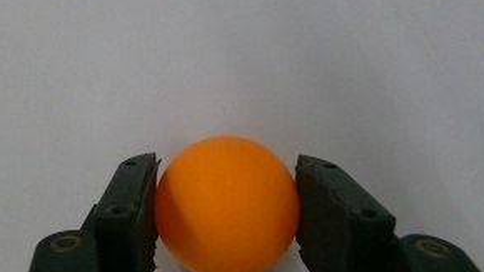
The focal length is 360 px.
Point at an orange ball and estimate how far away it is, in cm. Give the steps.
Location: (226, 192)
Endpoints: (156, 209), (297, 209)
Span in the image = 297 - 156 = 141 px
Physical span ~ 3.4 cm
Depth = focal length * physical span / span in the image = 360 * 3.4 / 141 = 8.7 cm
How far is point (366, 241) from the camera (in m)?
0.068
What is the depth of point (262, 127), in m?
0.128
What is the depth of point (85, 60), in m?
0.135
